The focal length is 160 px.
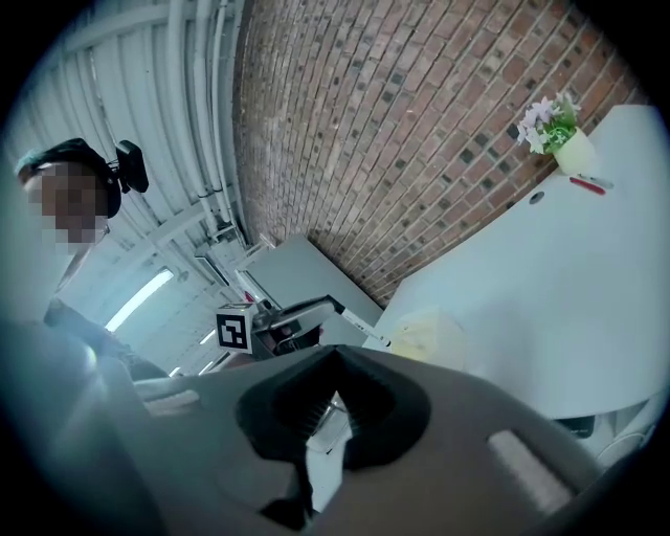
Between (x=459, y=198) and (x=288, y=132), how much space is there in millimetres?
925

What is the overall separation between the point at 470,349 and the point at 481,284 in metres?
0.180

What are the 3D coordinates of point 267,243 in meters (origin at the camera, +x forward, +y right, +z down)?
(1.682, -0.749, -0.233)

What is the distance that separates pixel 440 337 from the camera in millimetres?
218

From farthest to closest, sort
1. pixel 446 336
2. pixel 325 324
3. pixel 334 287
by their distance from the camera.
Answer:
pixel 334 287
pixel 325 324
pixel 446 336

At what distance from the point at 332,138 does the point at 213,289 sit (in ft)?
11.879

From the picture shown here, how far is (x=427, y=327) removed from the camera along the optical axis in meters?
0.264

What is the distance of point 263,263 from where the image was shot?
96.7cm

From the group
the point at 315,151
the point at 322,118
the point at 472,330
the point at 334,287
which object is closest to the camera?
the point at 472,330

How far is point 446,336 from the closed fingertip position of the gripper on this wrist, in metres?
0.242

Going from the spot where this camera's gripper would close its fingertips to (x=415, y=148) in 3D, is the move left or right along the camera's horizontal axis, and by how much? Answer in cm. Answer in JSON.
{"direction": "right", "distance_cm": 29.9}

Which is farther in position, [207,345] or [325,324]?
[207,345]

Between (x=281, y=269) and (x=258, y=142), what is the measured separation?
37.45 inches

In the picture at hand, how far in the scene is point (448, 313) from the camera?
1.159 feet

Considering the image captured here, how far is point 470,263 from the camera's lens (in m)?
0.405

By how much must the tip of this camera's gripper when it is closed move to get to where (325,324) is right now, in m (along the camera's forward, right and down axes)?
(0.810, -0.051, 0.306)

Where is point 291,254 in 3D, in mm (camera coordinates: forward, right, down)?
(1066, -296, -64)

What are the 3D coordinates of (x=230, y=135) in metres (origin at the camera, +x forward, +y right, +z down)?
(1.023, -0.924, -1.147)

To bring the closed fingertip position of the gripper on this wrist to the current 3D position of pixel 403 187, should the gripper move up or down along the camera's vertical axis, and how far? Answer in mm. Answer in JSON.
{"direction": "up", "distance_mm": 369}

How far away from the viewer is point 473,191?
422mm

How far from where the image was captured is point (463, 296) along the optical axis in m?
0.344

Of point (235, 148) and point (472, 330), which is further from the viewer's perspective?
point (235, 148)

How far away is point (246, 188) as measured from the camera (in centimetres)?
145.1

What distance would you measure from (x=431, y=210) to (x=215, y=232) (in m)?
2.264

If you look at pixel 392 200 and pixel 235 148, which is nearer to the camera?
pixel 392 200

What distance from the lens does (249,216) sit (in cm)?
181.6

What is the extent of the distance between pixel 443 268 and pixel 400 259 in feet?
0.929
